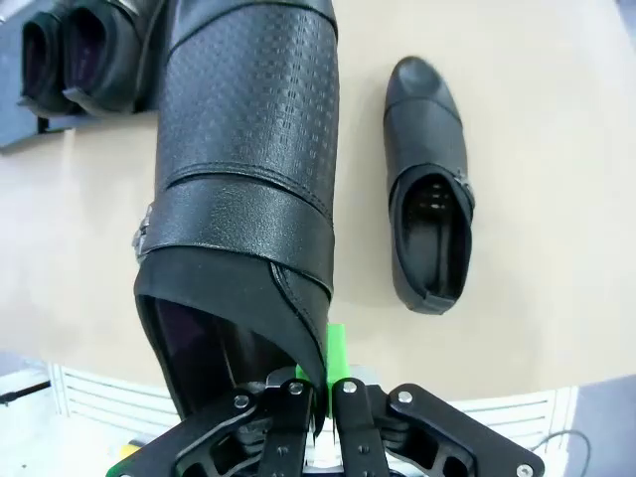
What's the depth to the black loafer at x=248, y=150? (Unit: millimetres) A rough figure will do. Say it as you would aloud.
One hundred two millimetres
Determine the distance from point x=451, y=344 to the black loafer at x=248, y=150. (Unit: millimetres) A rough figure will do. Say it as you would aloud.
Three hundred forty-nine millimetres
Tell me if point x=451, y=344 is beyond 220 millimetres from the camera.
Yes
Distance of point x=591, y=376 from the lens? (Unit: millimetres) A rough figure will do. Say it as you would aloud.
Three hundred forty-four millimetres
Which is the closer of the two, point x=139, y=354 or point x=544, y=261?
Point x=544, y=261
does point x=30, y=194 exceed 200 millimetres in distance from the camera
Yes
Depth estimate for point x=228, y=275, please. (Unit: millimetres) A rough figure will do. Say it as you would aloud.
Ninety-two millimetres
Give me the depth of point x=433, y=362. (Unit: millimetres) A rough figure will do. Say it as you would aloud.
Three hundred seventy-seven millimetres
